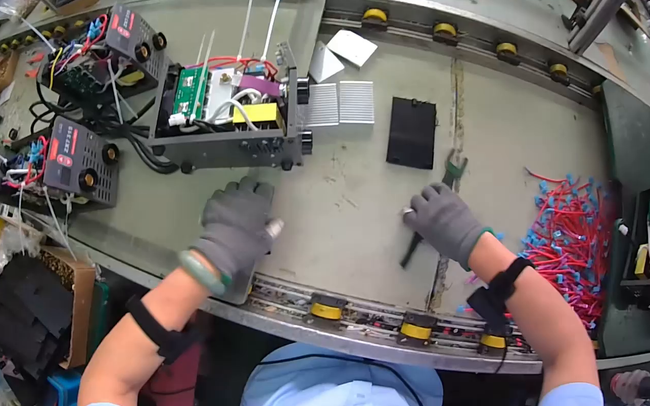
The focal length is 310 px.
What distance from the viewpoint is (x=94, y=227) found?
0.464 metres

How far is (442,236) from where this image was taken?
433 millimetres

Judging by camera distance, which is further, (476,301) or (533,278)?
(476,301)

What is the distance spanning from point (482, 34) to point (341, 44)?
0.314 metres

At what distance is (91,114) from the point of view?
1.595ft

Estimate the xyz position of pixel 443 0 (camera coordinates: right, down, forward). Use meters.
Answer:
(0.267, -0.412, 0.521)

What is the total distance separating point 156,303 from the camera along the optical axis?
288 mm

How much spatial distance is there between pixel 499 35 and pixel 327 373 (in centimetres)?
73.1

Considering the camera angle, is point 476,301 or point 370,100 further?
point 370,100

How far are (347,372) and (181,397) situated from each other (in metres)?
0.689

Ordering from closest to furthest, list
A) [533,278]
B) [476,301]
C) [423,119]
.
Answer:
[533,278]
[476,301]
[423,119]

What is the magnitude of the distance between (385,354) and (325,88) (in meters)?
0.462

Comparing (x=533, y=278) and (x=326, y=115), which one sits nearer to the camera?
(x=533, y=278)

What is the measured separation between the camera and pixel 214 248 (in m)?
0.349

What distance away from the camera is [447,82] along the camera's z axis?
1.842 ft

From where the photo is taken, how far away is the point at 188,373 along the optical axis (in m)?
0.789

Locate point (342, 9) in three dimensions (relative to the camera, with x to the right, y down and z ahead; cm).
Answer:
(5.0, -39.4, 55.5)

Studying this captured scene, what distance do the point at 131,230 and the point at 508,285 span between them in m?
0.579

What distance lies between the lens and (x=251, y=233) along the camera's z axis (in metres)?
0.375

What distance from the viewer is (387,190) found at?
53.1 centimetres

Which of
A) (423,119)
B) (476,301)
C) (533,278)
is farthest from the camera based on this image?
(423,119)

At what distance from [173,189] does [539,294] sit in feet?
1.831

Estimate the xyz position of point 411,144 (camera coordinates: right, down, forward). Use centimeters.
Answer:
(15.4, -10.0, 52.8)
